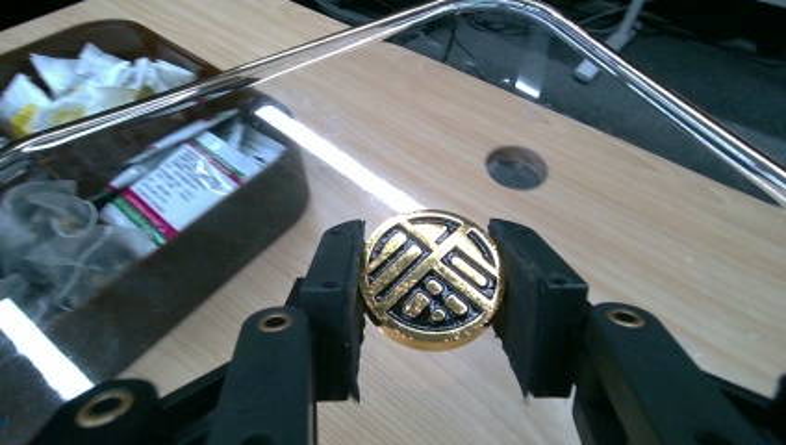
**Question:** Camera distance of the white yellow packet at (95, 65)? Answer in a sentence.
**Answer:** Along the camera's viewing axis, the white yellow packet at (95, 65) is 0.333 m out.

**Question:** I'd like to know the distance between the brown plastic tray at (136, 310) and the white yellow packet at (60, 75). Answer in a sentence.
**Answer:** Between the brown plastic tray at (136, 310) and the white yellow packet at (60, 75), the distance is 0.236 m.

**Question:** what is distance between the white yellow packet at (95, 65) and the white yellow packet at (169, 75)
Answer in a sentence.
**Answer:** Measured point to point, the white yellow packet at (95, 65) and the white yellow packet at (169, 75) are 0.071 m apart.

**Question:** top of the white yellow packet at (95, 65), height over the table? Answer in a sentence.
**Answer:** Measured up from the table, the highest point of the white yellow packet at (95, 65) is at 0.057 m.

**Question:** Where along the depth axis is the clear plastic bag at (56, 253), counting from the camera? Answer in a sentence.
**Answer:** The camera's distance to the clear plastic bag at (56, 253) comes out to 0.209 m.

